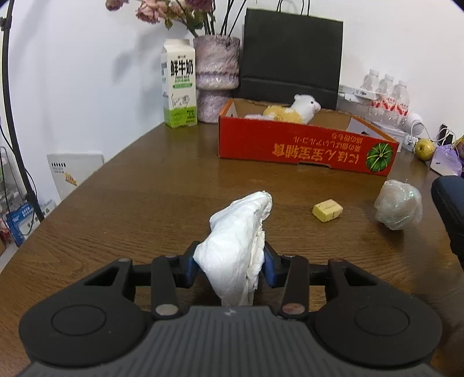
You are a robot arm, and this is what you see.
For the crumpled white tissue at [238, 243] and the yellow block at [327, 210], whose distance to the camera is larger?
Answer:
The yellow block
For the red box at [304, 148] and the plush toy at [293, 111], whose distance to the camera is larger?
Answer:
The plush toy
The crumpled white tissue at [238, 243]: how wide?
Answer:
3.6 cm
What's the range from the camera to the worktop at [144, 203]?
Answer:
24.5 cm
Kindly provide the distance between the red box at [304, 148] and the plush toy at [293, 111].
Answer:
15.8 cm
